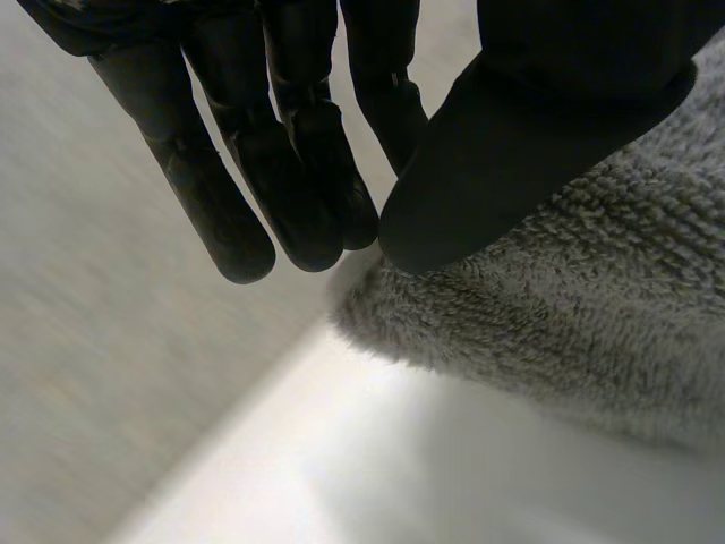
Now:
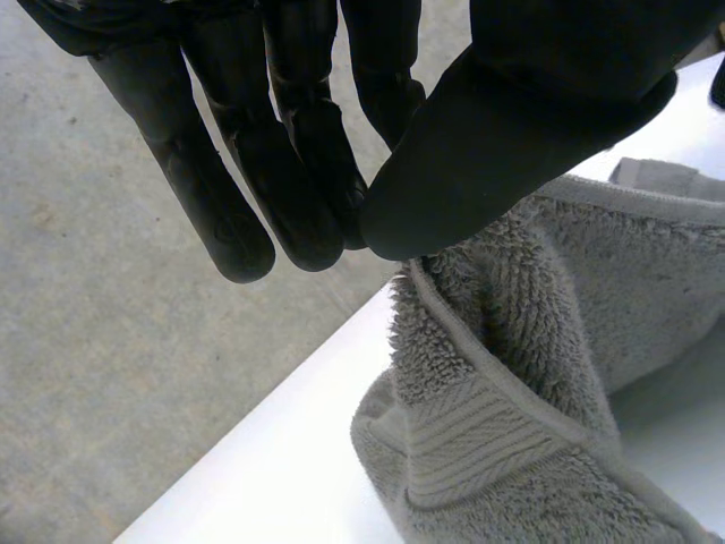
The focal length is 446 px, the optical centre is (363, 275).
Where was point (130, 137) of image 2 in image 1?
[49, 48]
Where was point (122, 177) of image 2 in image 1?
[39, 105]
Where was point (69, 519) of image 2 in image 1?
out of view
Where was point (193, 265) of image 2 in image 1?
[152, 233]
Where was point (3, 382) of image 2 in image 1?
out of view
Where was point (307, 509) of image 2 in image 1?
out of view
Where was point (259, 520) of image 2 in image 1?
out of view
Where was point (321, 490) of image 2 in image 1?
out of view
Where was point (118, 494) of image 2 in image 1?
out of view
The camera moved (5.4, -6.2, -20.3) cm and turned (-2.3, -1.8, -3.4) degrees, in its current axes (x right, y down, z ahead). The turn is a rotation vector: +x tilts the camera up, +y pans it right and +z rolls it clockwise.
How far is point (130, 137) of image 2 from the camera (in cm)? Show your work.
In image 1: (49, 48)
Lens distortion: small
With the camera's turn undone = (49, 48) rotated by (2.3, 1.8, 3.4) degrees = (77, 12)
Disparity in y = 12 - 137 = -125 px
Pixels from centre = 12 - 275 = -263 px
Depth = (focal length * move down - pixels from centre * move ahead) / disparity = (446 * (-6.2) - (-263) * (-20.3)) / (-125) = (-2765.2 - 5338.9) / (-125) = -8104.1 / (-125) = 64.8 cm
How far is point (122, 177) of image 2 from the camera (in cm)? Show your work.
In image 1: (39, 105)
Lens distortion: small
With the camera's turn undone = (39, 105) rotated by (2.3, 1.8, 3.4) degrees = (66, 70)
Disparity in y = 70 - 177 = -107 px
Pixels from centre = 70 - 275 = -205 px
Depth = (focal length * move down - pixels from centre * move ahead) / disparity = (446 * (-6.2) - (-205) * (-20.3)) / (-107) = (-2765.2 - 4161.5) / (-107) = -6926.7 / (-107) = 64.7 cm
